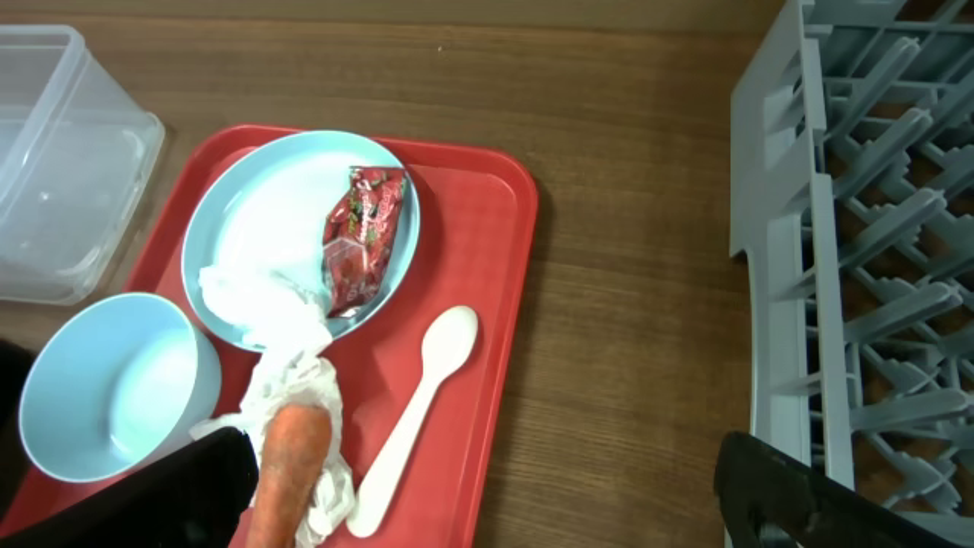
Imagine someone sliding the light blue plate at pixel x=254, y=230 over to the red tray at pixel x=475, y=184. Right or left, in the image?
Options: right | left

right

Does the red wrapper at pixel x=362, y=218 sit left of your fingertips?
Options: No | Yes

Yes

